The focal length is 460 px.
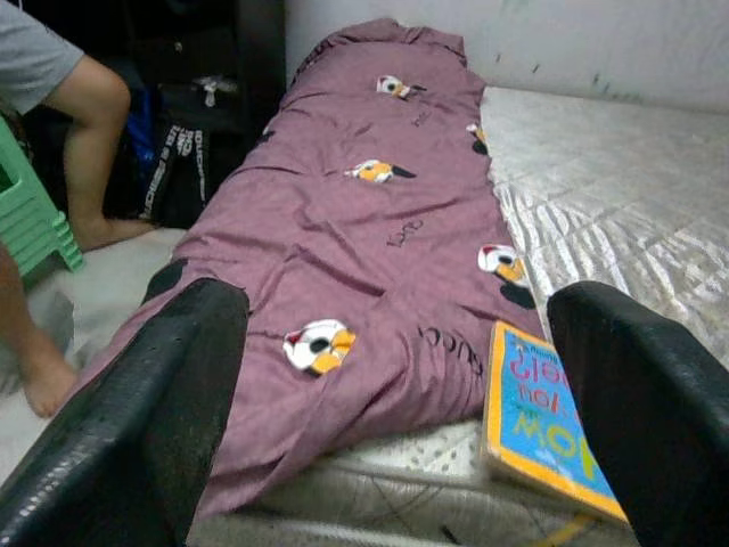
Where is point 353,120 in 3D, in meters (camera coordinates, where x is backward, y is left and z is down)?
(-1.050, 0.027, -0.334)

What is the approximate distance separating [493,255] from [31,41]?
0.967 meters

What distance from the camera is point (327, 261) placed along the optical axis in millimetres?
621

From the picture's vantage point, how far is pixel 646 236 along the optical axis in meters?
0.801

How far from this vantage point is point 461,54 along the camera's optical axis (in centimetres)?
137.1

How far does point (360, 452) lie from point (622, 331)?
395mm

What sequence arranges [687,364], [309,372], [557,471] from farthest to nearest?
[309,372]
[557,471]
[687,364]

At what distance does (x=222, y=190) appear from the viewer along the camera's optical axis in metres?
0.812

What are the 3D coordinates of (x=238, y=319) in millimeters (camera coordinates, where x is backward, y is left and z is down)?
(-94, 26, 10)

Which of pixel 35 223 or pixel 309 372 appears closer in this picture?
pixel 309 372

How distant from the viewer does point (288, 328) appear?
0.521m

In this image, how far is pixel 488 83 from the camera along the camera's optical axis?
146.8cm

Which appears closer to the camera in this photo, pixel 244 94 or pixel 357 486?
pixel 357 486

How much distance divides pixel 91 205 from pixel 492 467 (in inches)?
44.77

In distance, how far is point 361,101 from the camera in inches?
44.68

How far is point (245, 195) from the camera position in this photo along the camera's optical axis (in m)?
0.776

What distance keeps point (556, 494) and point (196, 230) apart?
22.31 inches

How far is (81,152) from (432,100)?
2.769ft

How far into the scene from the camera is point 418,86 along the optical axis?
1.245 meters

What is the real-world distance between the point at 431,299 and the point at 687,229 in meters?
0.585

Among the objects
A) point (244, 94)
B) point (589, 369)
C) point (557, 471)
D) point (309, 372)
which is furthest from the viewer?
point (244, 94)

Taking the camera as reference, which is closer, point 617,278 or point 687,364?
point 687,364

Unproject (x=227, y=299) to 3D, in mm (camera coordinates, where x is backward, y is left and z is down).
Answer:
(-88, 26, 6)
